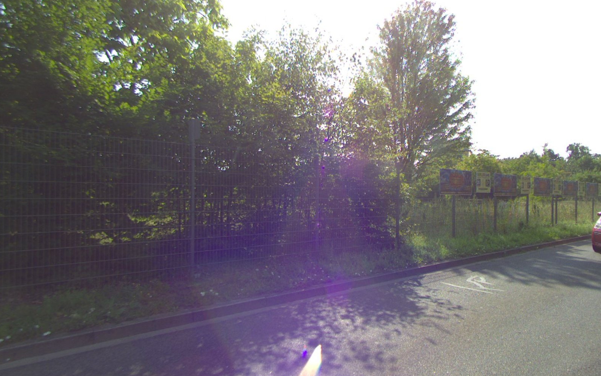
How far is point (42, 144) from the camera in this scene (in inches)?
183

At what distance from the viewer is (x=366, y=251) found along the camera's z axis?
8.00m

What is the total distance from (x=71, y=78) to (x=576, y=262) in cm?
998

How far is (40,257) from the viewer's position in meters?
5.76

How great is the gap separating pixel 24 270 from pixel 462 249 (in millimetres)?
8133

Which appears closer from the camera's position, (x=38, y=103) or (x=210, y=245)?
(x=38, y=103)

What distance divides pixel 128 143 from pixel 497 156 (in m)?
51.1

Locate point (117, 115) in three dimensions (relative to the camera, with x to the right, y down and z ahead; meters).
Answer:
(-2.62, -1.00, 5.56)

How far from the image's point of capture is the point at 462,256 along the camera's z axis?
811cm

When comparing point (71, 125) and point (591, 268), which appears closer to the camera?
point (71, 125)

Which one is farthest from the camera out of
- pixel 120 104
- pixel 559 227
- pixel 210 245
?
pixel 559 227

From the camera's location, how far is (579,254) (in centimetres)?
918

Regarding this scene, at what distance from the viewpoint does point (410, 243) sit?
8.14 metres

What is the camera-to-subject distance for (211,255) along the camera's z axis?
7.13 metres

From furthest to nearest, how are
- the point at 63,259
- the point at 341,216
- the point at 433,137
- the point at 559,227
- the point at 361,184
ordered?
the point at 433,137
the point at 559,227
the point at 361,184
the point at 341,216
the point at 63,259

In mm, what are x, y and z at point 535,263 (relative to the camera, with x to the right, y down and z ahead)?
(5069, 1575, 7837)

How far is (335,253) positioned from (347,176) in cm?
241

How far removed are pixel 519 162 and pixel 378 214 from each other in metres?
49.0

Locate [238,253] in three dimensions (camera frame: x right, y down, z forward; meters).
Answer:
(-1.27, 1.30, 7.88)

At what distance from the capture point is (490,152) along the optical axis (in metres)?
49.9

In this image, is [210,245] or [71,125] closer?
[71,125]

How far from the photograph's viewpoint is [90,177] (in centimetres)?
553

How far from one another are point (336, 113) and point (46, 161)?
19.3 ft
